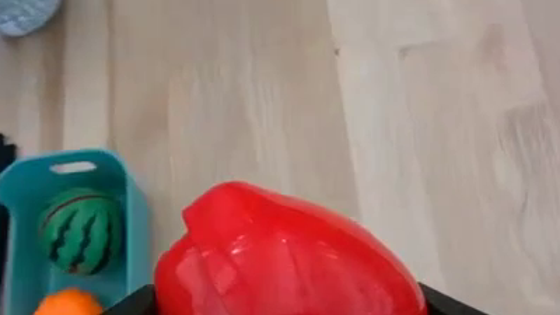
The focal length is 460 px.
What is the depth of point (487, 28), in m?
0.331
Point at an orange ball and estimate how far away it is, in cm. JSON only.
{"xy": [70, 307], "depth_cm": 30.3}
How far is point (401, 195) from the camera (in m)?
0.317
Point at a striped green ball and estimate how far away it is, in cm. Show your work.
Location: (83, 224)
Opposite edges: (81, 188), (81, 273)
Size in pixels = 273 - 188 = 85 px
Real size ≈ 5.8 cm
Depth = focal length × real size / size in pixels = 460 × 5.8 / 85 = 31.4 cm
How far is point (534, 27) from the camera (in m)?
0.325
